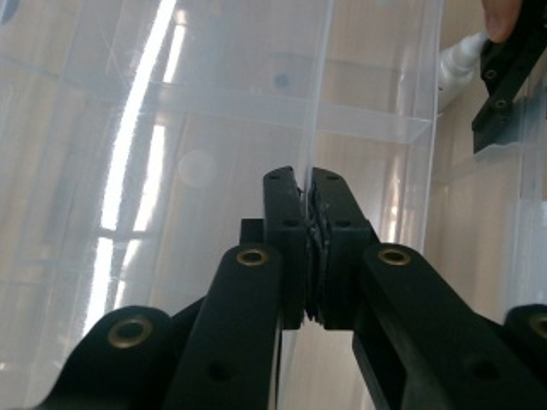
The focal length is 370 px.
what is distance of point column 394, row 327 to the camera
0.062 m
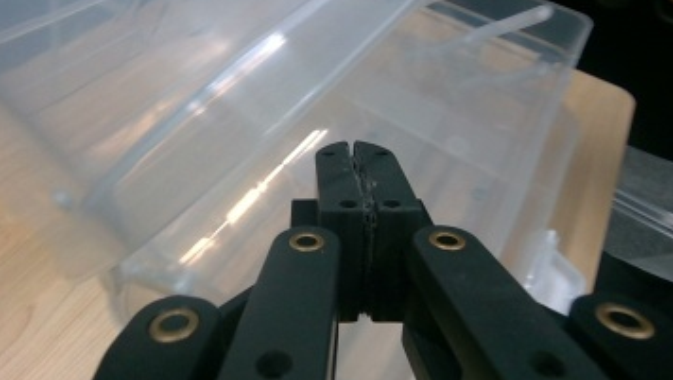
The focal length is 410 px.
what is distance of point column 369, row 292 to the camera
0.090 m
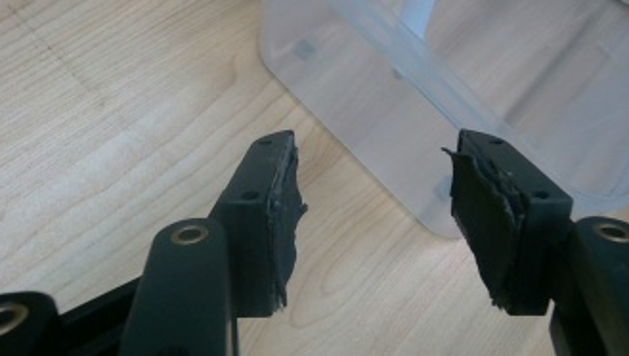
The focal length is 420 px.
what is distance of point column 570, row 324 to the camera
0.069 m
